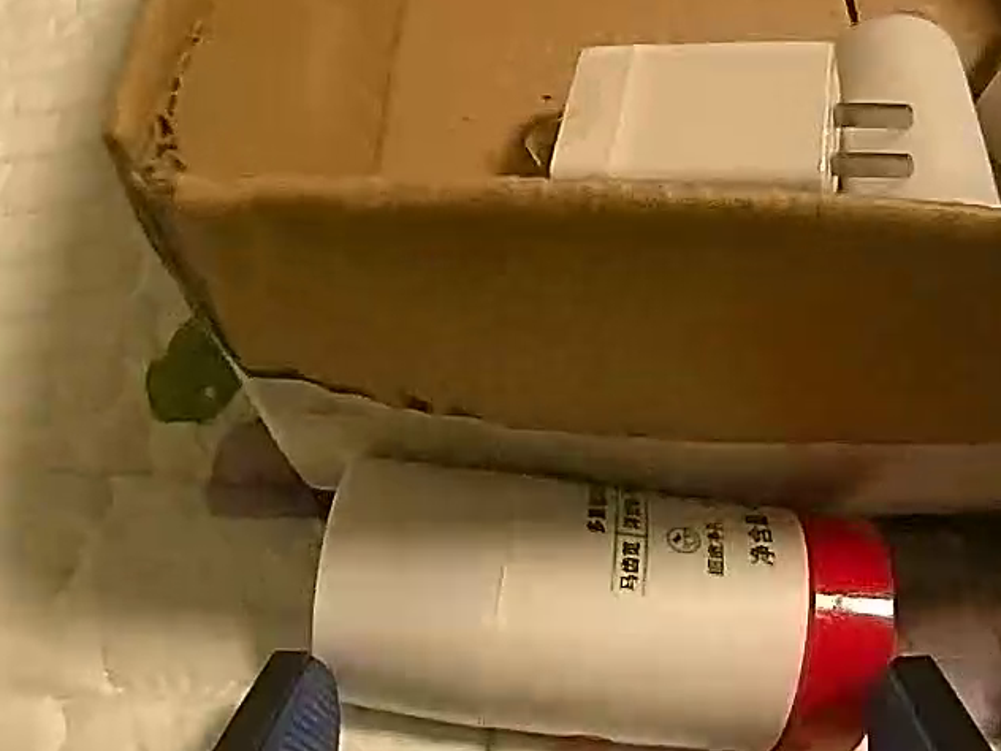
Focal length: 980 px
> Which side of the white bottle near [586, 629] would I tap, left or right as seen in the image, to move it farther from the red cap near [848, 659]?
Right.
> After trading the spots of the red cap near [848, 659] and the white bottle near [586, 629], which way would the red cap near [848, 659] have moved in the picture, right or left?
Left.
